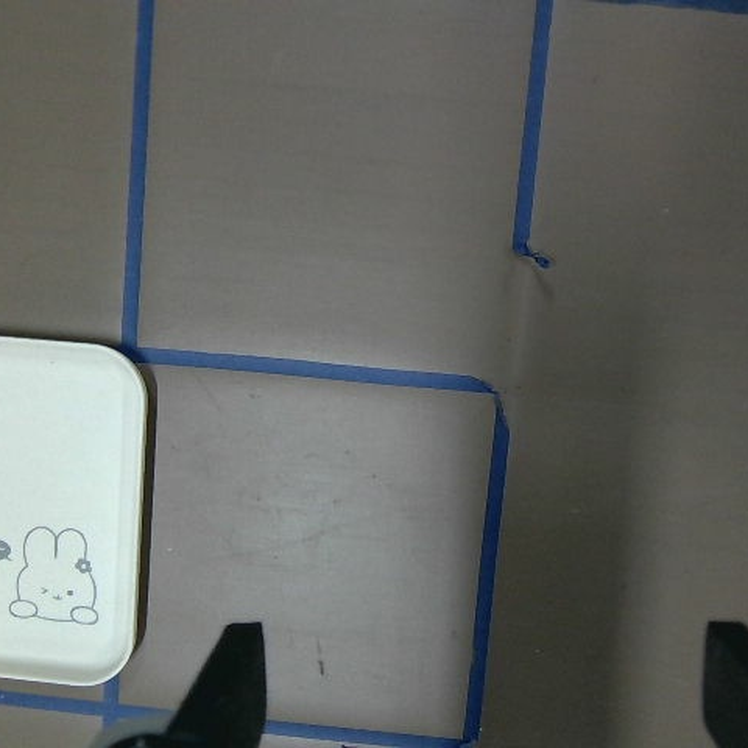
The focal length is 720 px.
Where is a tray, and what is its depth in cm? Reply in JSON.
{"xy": [38, 419], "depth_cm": 46.5}
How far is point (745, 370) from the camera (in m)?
0.449
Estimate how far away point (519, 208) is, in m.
0.444
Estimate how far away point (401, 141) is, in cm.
44.3
